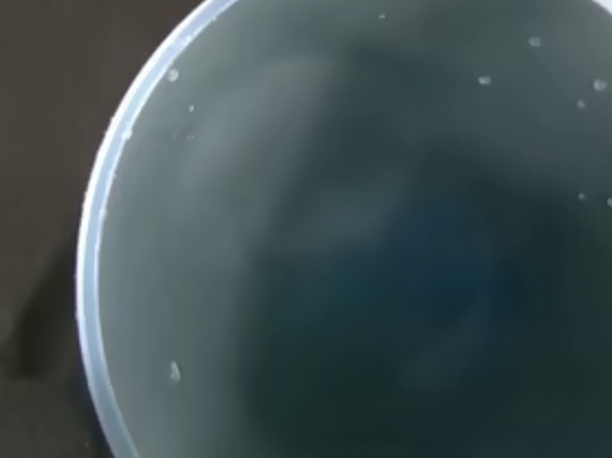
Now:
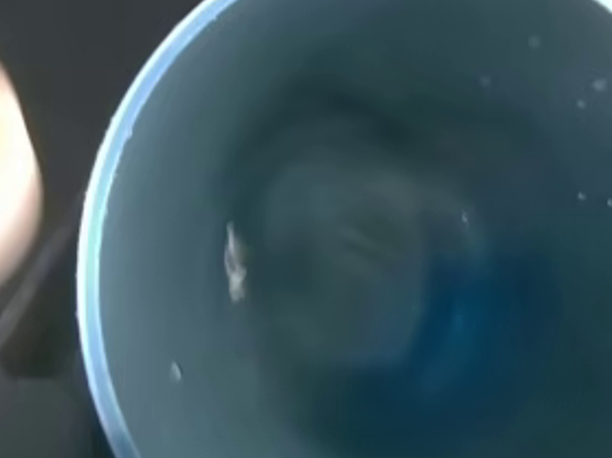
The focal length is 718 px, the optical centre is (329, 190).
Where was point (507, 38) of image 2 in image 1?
on the gripper
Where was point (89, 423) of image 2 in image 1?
on the gripper
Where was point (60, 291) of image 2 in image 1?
on the gripper
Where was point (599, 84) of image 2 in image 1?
on the gripper
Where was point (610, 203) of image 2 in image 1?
on the gripper
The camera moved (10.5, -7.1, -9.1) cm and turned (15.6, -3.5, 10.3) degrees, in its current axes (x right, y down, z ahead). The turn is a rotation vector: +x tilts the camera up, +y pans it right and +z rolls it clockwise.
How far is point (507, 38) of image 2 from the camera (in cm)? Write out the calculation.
In image 1: it moves with the camera, so can't triangulate
Depth by eye ≈ 9.0 cm
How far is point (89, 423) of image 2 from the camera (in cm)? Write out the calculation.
In image 1: it moves with the camera, so can't triangulate
Depth by eye ≈ 7.5 cm
